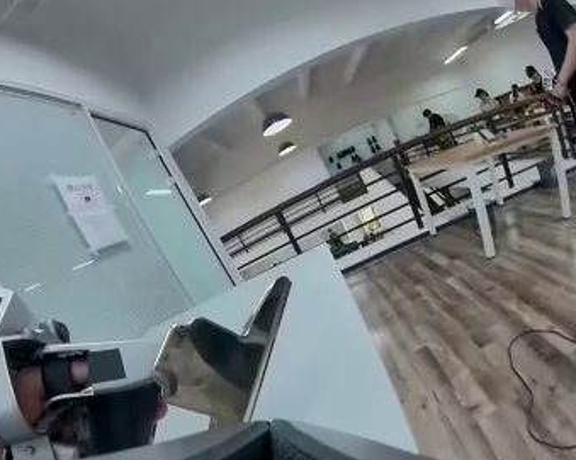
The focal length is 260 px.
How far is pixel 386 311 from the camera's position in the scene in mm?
1631

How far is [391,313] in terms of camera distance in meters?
1.592

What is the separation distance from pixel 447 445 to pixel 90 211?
6.286 ft

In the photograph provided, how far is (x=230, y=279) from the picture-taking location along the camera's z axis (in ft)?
8.344

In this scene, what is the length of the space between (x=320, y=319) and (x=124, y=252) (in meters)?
1.278

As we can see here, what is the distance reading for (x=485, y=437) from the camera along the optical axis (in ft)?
1.877

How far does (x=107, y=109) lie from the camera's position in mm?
1800

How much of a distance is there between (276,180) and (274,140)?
0.719 m

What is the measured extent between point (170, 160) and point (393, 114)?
383.6cm

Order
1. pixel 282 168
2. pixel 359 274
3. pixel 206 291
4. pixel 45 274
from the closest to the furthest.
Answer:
pixel 45 274, pixel 206 291, pixel 359 274, pixel 282 168

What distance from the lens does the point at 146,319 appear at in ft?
3.831

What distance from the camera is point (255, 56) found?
2.418 metres

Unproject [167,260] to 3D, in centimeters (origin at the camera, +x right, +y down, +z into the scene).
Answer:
(-82.7, 18.6, 164.9)

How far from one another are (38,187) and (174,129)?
186.0cm

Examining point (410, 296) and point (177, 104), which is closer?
point (410, 296)

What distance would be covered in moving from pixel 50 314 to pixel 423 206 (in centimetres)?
276.4

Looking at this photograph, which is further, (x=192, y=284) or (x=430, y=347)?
(x=192, y=284)

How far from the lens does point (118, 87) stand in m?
2.163

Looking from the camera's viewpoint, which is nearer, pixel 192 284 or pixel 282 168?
pixel 192 284

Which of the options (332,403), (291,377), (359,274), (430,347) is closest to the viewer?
(332,403)

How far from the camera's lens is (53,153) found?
1081mm

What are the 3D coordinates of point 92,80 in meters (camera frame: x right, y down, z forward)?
(-1.582, -1.364, 1.785)

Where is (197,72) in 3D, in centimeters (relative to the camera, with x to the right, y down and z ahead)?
(-87.9, -166.7, 248.4)
